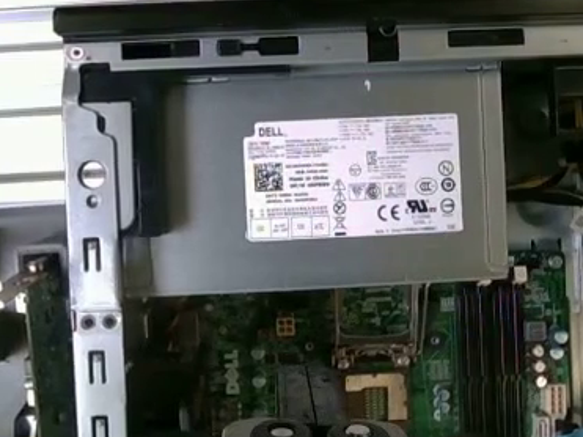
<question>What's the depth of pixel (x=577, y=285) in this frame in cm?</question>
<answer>38.6 cm</answer>
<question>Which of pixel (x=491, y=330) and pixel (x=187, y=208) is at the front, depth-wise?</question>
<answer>pixel (x=187, y=208)</answer>
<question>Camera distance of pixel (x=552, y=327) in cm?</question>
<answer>37.8 cm</answer>
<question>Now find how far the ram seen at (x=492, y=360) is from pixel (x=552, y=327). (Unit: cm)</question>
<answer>4.2 cm</answer>
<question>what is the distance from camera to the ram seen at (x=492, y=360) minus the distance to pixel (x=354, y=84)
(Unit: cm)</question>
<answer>15.1 cm</answer>
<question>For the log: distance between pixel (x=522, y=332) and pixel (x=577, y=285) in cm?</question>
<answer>4.8 cm</answer>
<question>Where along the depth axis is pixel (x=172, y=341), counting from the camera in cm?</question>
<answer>31.7 cm</answer>
